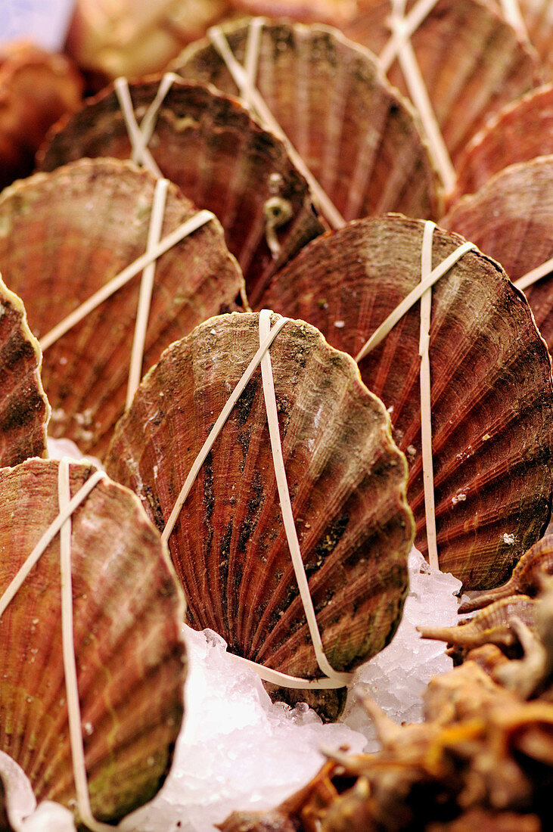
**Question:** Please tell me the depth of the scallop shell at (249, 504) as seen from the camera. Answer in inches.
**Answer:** About 11 inches.

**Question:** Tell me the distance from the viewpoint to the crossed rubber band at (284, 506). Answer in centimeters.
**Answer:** 28 centimeters, roughly.

